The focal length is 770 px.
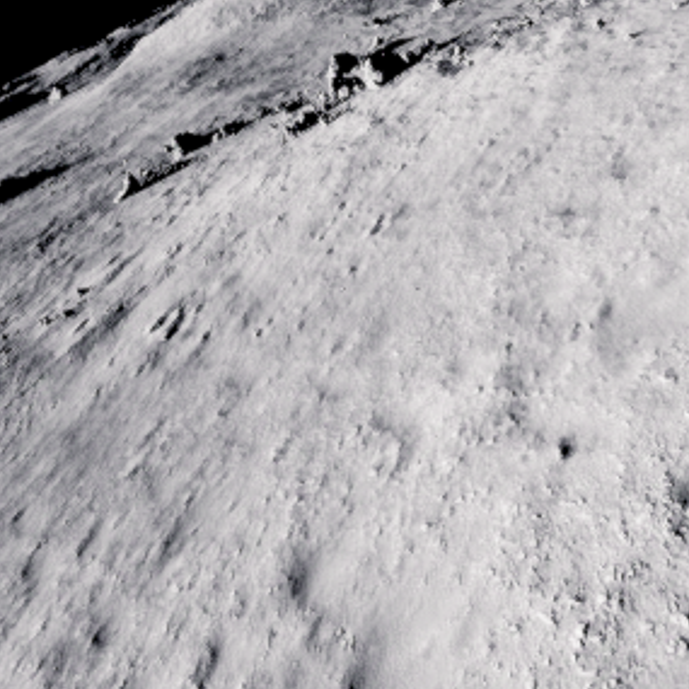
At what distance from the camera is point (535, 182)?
12396 millimetres

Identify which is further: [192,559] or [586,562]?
[192,559]

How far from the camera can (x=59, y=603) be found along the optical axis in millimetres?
10309

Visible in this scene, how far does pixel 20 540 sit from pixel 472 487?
8.09 metres

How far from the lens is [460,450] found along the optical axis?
830 cm

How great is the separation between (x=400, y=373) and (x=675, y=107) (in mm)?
5818

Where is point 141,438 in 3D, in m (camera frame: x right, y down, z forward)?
(-3.47, 1.55, 13.17)

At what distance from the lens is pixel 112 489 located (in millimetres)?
12183

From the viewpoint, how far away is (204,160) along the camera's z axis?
40.0m

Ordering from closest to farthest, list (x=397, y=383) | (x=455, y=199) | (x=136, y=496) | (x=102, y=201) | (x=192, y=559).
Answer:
(x=192, y=559), (x=397, y=383), (x=136, y=496), (x=455, y=199), (x=102, y=201)

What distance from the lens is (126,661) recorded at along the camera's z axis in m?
8.65

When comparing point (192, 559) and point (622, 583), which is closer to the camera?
point (622, 583)

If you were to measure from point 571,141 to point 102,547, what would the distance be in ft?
31.8

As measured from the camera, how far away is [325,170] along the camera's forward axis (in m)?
21.6

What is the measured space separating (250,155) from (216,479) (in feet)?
80.4

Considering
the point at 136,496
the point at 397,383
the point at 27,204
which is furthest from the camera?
the point at 27,204

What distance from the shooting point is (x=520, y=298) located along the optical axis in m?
9.91

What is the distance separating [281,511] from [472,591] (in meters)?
3.11

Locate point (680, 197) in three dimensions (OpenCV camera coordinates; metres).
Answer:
(4.11, -1.84, 9.51)

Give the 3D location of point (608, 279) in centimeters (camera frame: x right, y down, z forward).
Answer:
(306, -79, 909)

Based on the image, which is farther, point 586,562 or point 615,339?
point 615,339

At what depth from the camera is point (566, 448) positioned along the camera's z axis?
24.3 feet

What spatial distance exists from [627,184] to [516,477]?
200 inches
